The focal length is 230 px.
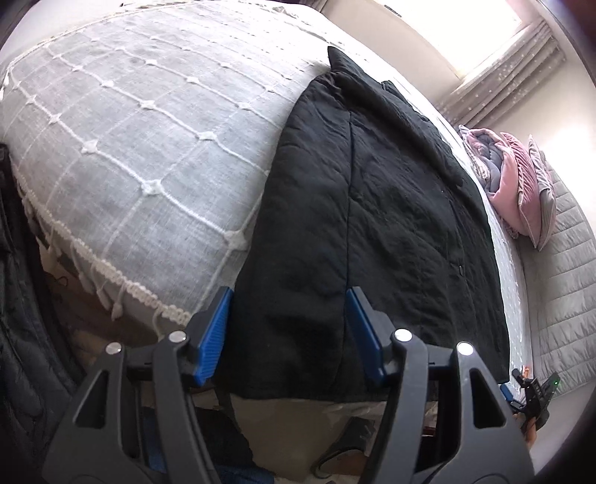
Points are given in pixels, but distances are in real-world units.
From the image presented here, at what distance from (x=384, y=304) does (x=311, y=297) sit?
8.6cm

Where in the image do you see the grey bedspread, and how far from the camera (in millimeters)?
(130,142), 146 millimeters

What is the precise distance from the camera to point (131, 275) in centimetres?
12.1

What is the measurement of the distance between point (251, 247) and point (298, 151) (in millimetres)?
105

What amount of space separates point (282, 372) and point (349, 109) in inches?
13.66

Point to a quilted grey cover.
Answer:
(559, 283)

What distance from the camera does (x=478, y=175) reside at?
911mm

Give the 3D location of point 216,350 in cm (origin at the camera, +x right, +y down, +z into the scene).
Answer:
(-3.1, 4.8, 8.5)

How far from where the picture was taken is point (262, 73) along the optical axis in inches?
11.01

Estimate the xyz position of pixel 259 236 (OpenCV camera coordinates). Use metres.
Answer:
(-0.019, 0.000, 0.138)

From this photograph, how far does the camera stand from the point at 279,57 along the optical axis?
33.6cm

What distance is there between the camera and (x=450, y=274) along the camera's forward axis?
0.258 metres

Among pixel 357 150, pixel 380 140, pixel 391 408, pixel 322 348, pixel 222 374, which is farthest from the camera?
pixel 380 140

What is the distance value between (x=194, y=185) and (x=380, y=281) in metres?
0.172

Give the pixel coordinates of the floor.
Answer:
(285, 434)

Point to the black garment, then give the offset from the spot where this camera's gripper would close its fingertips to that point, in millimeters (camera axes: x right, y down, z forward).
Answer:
(373, 231), offset (79, -40, 79)

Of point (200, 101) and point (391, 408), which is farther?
point (200, 101)

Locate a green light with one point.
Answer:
(556, 383)

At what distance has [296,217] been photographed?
0.504 ft

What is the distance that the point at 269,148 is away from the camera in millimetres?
215

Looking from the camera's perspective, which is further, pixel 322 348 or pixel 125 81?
pixel 125 81

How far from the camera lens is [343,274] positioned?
155 millimetres
